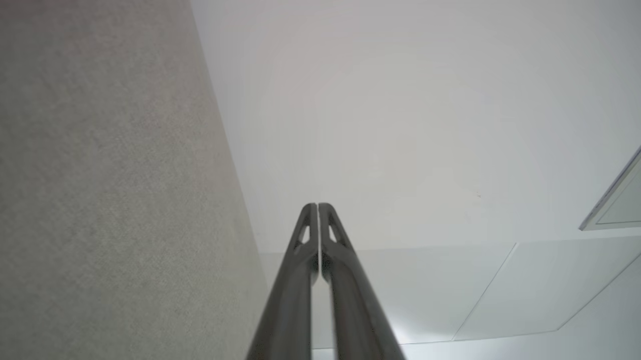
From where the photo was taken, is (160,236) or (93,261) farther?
(160,236)

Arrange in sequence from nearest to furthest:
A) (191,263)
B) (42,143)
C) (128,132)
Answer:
(42,143) < (128,132) < (191,263)

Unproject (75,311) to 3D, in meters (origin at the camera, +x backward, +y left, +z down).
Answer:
(-0.137, 0.144, 0.083)

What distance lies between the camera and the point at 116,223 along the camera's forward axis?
0.166 meters

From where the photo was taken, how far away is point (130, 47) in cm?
18.5

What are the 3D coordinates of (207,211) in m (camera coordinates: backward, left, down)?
(-0.291, 0.132, 0.045)

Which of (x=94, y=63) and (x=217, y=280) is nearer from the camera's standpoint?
(x=94, y=63)

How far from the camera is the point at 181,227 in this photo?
9.30 inches

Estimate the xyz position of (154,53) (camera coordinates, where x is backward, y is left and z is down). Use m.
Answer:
(-0.213, 0.146, -0.108)

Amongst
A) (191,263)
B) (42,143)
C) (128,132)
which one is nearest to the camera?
(42,143)

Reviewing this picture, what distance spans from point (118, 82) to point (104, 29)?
0.118ft

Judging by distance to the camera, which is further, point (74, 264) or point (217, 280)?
point (217, 280)

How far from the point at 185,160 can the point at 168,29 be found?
0.433 feet

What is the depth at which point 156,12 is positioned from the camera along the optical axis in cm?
22.1

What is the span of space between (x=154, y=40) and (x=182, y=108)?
6.4cm

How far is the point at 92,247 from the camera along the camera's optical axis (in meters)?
0.149

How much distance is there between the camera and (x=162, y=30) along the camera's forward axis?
8.94 inches

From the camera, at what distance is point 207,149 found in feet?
0.984

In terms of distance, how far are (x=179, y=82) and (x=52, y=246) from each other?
0.183 meters

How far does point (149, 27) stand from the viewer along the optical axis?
20.9 centimetres

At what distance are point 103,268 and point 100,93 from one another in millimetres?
116

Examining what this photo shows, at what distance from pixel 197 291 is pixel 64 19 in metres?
0.255

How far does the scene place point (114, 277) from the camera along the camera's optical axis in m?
0.163
